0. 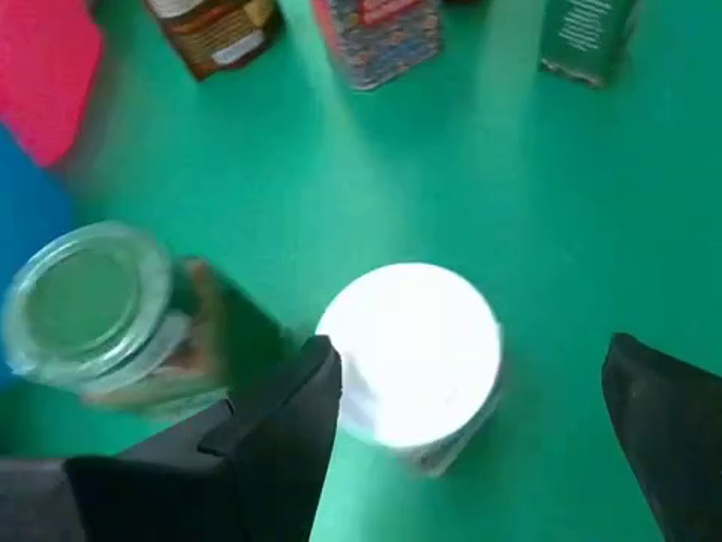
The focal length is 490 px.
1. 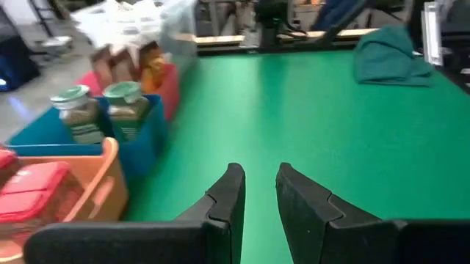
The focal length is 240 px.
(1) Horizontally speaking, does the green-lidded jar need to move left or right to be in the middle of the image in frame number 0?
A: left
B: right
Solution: B
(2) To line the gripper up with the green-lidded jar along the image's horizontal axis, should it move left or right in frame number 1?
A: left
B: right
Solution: A
